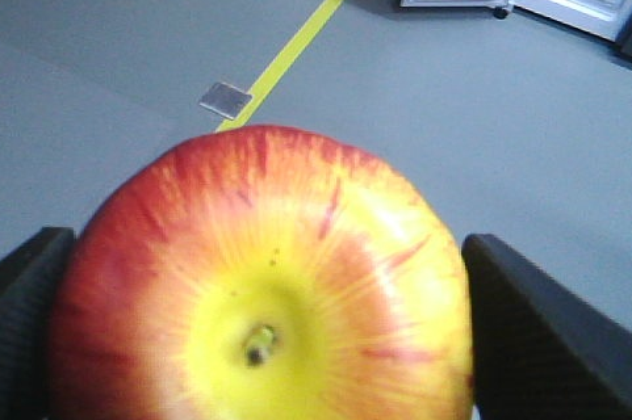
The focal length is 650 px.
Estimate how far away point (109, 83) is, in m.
1.80
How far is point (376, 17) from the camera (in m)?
2.13
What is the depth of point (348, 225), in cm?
10.3
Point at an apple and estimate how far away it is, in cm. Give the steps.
Pixel: (263, 294)
Endpoints: (59, 288), (467, 288)
Size in the image = 467 − 59 = 408 px
Actual size ≈ 6.5 cm
Depth = focal length × actual size ÷ size in the image = 650 × 6.5 ÷ 408 = 10.4 cm
